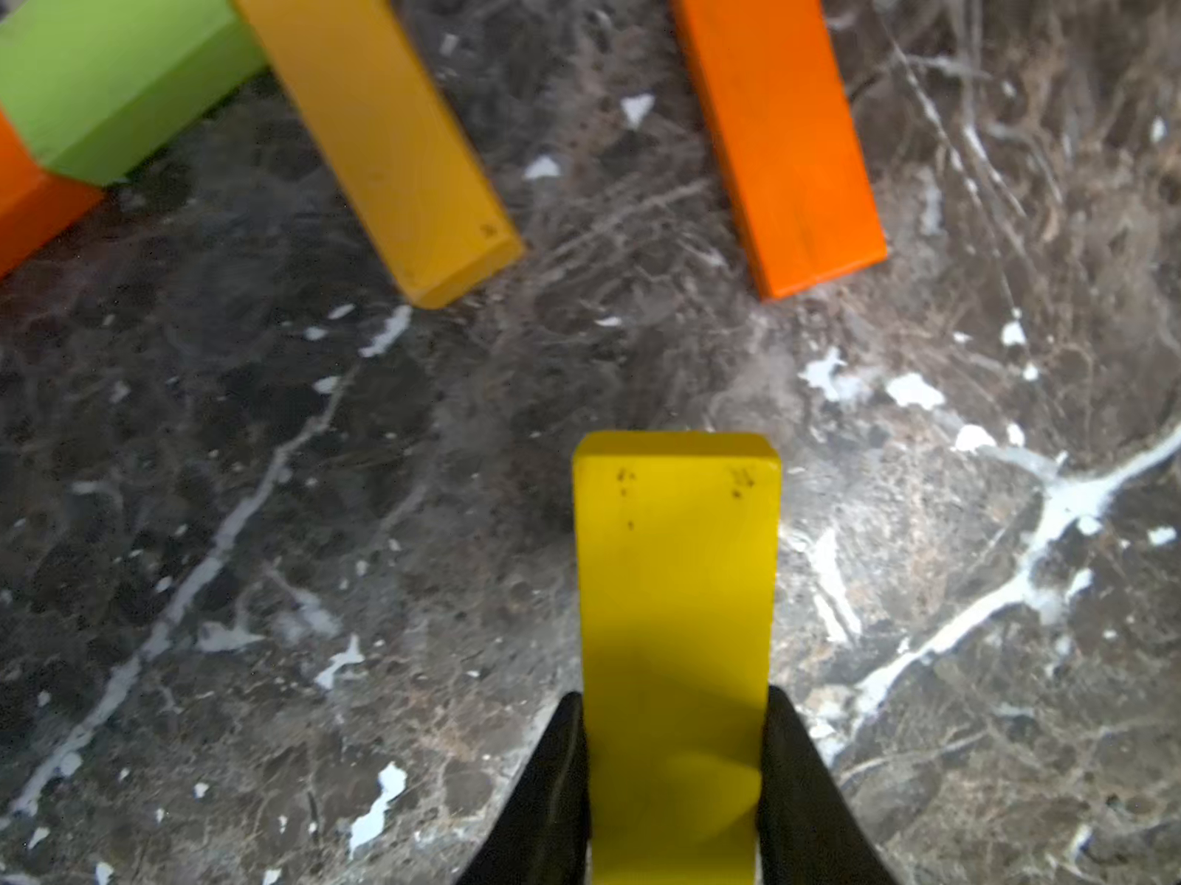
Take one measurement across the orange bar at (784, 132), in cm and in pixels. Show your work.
Physical span: about 3.1 cm
Edges: (717, 152), (850, 114)
Apparent span = sqrt((850 - 717)^2 + (152 - 114)^2) = 138 px
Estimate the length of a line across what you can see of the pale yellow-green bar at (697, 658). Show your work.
Physical span: about 2.9 cm
Edges: (583, 658), (768, 658)
Apparent span = 768 - 583 = 185 px
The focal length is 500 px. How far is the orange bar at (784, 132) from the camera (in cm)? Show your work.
Distance from the camera = focal length * physical span / apparent span = 500 * 3.1 / 138 = 11.2 cm
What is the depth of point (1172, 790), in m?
0.142
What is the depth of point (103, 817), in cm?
15.4
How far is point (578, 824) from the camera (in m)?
0.084
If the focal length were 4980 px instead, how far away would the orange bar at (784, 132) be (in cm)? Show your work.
Distance from the camera = focal length * physical span / apparent span = 4980 * 3.1 / 138 = 111.9 cm
